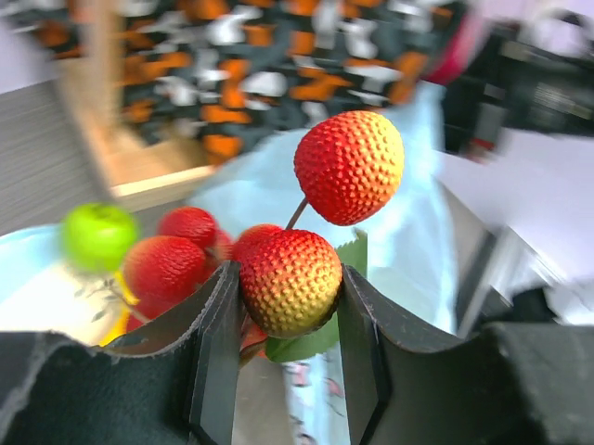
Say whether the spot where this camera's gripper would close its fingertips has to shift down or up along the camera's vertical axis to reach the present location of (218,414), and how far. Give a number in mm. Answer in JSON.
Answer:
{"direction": "down", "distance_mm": 30}

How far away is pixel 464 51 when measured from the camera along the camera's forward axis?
364mm

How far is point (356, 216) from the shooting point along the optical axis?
13.0cm

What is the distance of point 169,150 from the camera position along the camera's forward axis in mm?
559

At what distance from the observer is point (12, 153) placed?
46.4cm

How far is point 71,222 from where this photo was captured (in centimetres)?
37.6

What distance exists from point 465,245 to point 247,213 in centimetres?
56.2

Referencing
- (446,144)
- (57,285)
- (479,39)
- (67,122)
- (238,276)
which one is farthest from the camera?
(67,122)

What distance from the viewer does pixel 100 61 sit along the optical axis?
39.6 cm

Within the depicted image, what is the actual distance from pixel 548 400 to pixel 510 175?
34.16 inches

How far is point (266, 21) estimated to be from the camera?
40.8 cm

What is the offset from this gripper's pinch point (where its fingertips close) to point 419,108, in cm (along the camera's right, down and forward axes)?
(10.1, -11.1, 14.1)

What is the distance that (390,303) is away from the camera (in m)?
0.10

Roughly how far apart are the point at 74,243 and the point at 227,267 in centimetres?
31.9

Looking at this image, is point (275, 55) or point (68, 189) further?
point (68, 189)

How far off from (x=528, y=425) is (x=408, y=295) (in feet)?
1.14

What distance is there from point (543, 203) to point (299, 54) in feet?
2.12

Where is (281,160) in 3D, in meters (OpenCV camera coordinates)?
(-0.017, -0.065, 0.371)

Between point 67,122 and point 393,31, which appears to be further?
point 67,122

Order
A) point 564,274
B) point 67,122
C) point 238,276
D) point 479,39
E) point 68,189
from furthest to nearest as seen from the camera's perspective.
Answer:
point 564,274 > point 67,122 > point 68,189 > point 479,39 > point 238,276

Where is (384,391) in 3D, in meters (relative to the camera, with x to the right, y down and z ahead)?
(0.016, 0.031, 0.068)

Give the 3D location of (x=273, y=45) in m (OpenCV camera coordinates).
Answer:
(-0.029, -0.208, 0.423)

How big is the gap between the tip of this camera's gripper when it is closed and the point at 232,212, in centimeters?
22.6

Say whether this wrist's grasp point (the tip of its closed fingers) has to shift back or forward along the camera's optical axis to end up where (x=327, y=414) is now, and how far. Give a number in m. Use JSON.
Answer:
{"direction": "forward", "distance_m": 0.173}

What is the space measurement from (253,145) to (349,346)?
0.41m

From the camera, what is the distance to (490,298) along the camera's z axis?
2.286 feet

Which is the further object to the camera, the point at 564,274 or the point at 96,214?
the point at 564,274
